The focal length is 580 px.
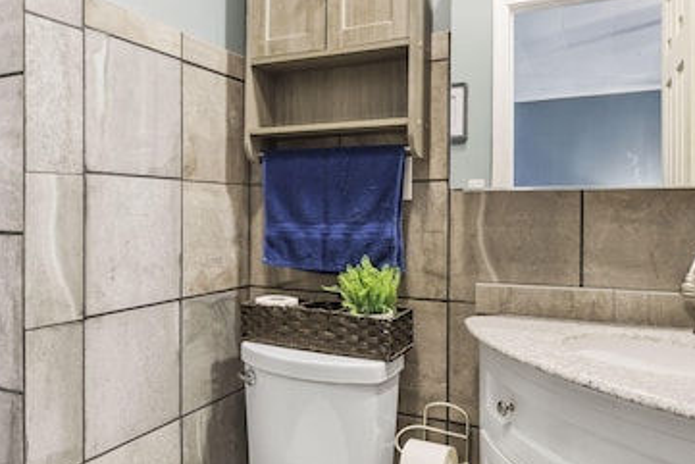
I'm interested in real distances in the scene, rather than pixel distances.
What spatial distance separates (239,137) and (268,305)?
1.77 ft

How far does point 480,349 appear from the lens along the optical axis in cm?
142

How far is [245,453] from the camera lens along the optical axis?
181cm

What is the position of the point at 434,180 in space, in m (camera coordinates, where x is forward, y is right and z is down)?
(1.62, 0.23, -0.14)

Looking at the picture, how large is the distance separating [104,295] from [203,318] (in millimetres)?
378

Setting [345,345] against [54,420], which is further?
[345,345]

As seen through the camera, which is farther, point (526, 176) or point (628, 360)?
point (526, 176)

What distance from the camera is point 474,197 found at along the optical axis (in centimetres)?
159

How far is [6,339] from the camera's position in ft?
3.59

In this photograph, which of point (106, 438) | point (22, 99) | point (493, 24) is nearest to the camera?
point (22, 99)

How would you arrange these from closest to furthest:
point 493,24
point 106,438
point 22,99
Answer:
point 22,99 → point 106,438 → point 493,24

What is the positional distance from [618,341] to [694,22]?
705 millimetres

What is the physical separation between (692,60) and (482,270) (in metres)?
0.66

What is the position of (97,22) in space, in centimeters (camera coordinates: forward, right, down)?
(125, -56, -47)

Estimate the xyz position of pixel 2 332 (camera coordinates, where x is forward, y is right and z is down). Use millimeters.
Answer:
(1096, -675, 195)

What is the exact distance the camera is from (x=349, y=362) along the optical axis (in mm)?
1445

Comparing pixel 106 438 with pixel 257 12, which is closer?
pixel 106 438

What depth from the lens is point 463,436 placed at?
62.1 inches

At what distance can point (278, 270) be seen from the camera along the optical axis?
1.80m

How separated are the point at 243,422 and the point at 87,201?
2.95ft

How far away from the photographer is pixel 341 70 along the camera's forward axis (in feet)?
5.64

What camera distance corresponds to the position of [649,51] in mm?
1396

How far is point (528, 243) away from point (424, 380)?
1.53 ft
